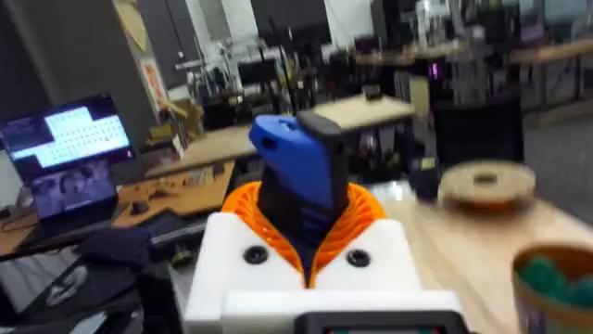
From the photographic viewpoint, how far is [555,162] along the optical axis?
112.43 inches

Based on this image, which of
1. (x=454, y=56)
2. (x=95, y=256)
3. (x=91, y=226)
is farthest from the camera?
(x=454, y=56)

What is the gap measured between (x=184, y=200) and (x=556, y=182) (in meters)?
2.68

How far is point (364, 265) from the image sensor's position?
0.447 feet

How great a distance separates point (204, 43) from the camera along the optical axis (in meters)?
5.87

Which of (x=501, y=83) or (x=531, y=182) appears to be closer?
(x=531, y=182)

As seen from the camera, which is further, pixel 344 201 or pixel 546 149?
pixel 546 149

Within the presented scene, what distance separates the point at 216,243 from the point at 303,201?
0.05 m

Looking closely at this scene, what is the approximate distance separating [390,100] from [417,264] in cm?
221.6

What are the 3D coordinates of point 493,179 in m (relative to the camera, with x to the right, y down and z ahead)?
(0.472, 0.042, 0.828)

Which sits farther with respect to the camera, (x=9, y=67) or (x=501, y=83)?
(x=501, y=83)

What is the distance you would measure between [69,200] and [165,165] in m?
0.66

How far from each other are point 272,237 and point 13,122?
2135mm

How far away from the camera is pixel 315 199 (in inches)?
6.55

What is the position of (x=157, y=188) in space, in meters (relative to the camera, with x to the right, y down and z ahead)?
(-0.765, 0.141, 1.805)

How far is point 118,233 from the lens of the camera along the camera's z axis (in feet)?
3.49

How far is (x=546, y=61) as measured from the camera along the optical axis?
3530mm

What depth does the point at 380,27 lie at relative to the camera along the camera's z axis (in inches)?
234.55

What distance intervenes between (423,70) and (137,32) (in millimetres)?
3465

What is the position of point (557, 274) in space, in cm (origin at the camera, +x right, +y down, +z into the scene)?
(34.6, 15.1, 45.6)

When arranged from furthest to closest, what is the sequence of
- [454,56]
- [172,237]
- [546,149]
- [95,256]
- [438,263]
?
[454,56] > [546,149] > [95,256] > [438,263] > [172,237]

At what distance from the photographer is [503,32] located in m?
4.09

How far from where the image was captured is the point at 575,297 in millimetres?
399
